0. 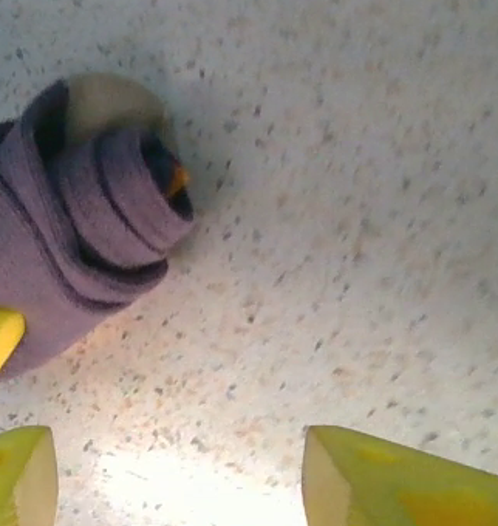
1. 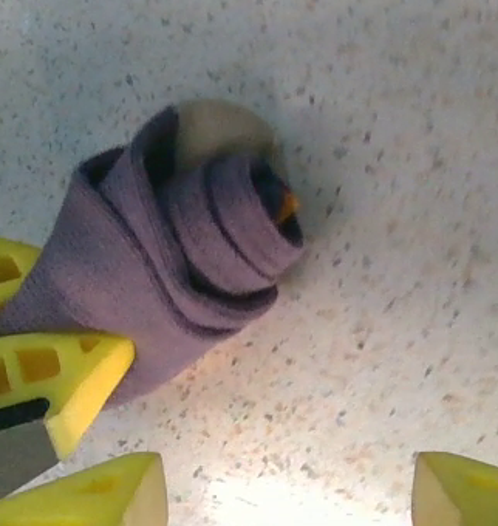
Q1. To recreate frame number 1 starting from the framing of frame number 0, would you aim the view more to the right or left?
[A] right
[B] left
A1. B

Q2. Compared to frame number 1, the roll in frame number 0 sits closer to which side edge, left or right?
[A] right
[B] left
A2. B

